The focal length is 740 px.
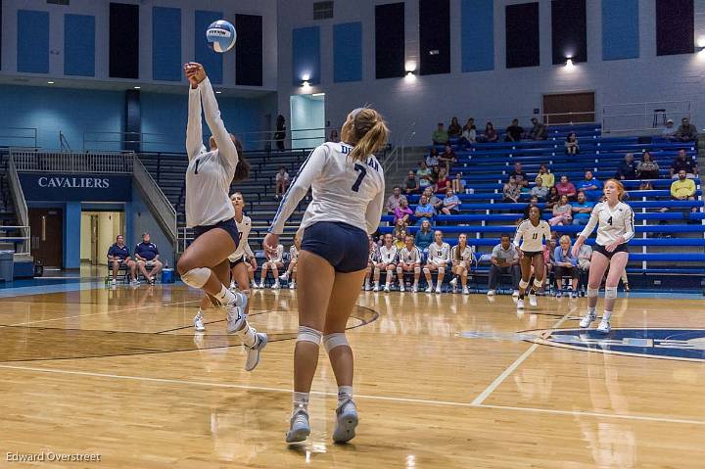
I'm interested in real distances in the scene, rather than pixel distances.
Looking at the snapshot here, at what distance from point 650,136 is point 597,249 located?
1417cm

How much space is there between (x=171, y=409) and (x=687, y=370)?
4239 mm

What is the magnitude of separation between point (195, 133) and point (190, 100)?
0.31 meters

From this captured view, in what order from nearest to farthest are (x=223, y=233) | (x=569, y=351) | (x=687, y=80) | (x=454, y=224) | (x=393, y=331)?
(x=223, y=233), (x=569, y=351), (x=393, y=331), (x=454, y=224), (x=687, y=80)

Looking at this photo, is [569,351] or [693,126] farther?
[693,126]

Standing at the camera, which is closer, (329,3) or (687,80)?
(687,80)

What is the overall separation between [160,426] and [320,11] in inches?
983

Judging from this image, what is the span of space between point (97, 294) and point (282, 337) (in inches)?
324

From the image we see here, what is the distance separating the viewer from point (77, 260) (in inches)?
1079

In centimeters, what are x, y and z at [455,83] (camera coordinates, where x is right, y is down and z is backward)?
(354, -516, -2523)

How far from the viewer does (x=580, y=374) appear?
5.98 m

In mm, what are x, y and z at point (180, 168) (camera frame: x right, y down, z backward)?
(-5998, -2290, -25719)

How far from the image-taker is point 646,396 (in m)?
5.15

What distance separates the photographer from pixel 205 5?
28172mm

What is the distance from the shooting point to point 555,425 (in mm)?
4309

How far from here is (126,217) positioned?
88.0ft

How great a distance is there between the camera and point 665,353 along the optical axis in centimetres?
711

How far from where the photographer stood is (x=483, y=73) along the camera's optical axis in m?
24.9

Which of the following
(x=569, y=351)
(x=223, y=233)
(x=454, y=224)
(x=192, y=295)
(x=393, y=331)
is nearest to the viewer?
(x=223, y=233)

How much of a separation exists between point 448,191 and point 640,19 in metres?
9.52

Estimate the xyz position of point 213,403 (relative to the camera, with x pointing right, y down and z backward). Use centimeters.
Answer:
(-93, 113, -493)

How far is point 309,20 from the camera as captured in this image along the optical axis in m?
27.6

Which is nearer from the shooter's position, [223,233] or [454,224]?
[223,233]
